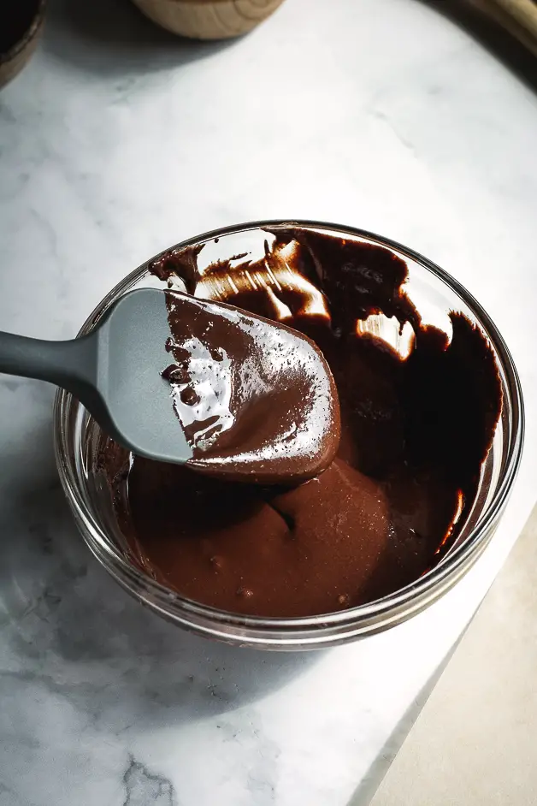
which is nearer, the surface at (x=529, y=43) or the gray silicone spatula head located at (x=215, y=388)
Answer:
gray silicone spatula head located at (x=215, y=388)
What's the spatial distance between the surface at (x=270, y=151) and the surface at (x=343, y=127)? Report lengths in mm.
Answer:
37
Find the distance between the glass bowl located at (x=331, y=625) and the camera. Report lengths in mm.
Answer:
420
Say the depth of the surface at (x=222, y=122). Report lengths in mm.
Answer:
572
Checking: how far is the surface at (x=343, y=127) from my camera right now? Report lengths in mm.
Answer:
572
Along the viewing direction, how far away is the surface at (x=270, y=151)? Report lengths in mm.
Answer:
564
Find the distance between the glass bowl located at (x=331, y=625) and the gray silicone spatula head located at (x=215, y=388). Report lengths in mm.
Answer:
92
